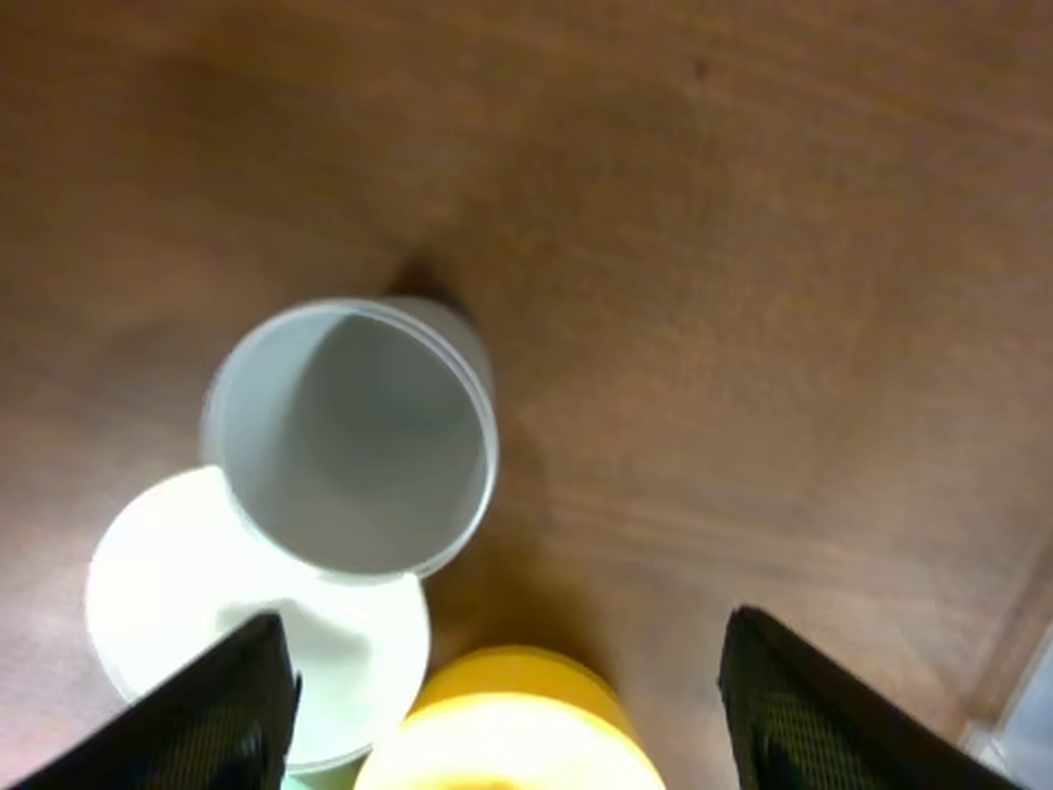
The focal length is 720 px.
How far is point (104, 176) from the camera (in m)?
0.259
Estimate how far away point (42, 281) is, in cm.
27.2
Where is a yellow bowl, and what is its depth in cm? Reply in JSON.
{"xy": [472, 742], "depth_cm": 25.2}
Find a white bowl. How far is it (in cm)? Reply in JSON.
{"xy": [174, 604], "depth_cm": 28.6}
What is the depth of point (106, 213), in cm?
26.3
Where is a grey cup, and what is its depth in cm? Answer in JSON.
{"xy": [354, 442], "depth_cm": 26.6}
